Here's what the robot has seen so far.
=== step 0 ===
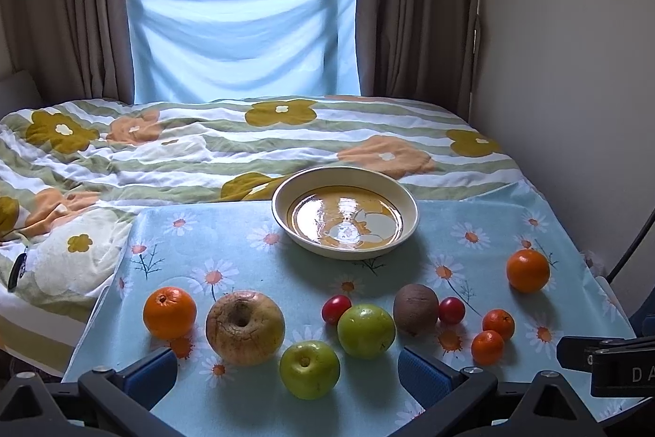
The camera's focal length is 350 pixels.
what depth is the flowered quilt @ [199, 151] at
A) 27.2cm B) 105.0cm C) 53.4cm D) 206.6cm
B
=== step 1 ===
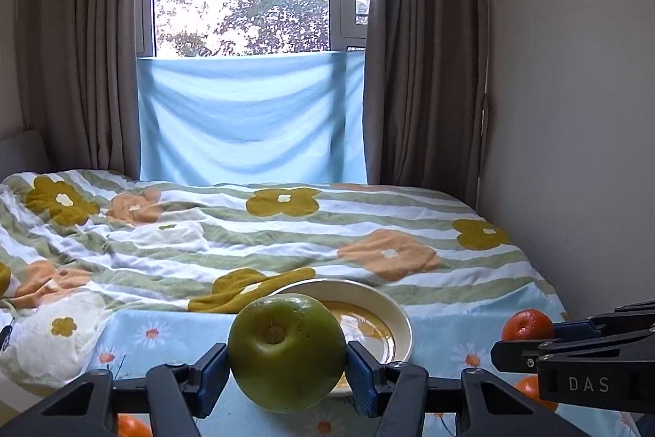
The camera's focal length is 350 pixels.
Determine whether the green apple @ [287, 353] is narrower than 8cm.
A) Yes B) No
A
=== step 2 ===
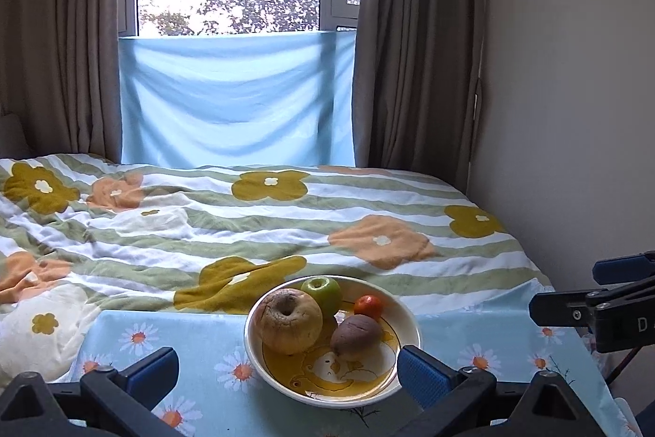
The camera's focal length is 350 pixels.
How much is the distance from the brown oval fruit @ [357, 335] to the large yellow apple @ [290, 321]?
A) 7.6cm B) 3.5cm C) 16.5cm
A
